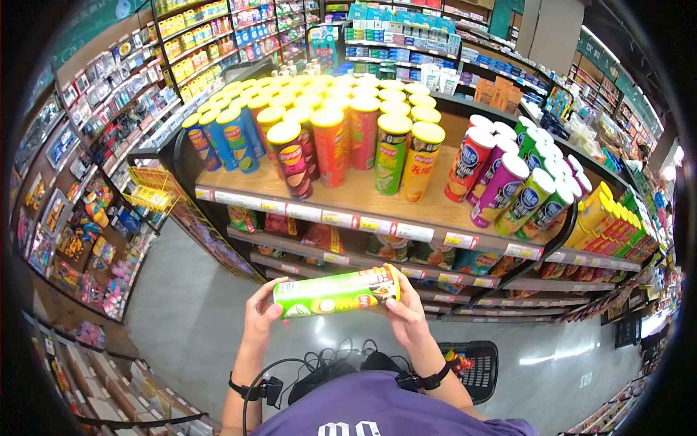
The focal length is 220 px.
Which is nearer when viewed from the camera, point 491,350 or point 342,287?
point 342,287

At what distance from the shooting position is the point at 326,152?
1.627 feet

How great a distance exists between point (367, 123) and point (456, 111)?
23.03 inches

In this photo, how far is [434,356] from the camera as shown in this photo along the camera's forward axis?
34.2 cm

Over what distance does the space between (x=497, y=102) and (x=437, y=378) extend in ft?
3.54

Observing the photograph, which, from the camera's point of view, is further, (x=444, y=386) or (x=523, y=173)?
(x=523, y=173)

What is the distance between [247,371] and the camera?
1.028 ft

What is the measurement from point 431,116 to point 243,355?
632 mm

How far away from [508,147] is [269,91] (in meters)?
0.66

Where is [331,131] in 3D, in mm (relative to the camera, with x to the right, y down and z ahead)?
(-41, -184, 463)

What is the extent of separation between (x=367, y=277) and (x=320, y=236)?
16.63 inches

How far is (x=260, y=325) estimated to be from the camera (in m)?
0.32

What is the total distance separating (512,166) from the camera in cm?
36.6

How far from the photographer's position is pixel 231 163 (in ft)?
2.05

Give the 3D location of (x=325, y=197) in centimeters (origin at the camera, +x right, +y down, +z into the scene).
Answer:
(-6.5, -4.9, 58.6)

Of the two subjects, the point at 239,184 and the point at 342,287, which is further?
the point at 239,184

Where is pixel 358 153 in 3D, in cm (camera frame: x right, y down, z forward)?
(2.2, -17.0, 59.0)

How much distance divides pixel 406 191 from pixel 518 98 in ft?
2.38

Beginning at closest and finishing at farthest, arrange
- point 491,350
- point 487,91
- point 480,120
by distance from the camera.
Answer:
point 480,120, point 487,91, point 491,350

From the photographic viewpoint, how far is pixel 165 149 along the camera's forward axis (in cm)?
52.0

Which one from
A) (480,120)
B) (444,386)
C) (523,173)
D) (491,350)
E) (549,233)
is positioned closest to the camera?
(444,386)

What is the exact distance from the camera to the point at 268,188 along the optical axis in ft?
1.99

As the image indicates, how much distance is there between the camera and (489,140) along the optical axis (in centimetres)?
41.8
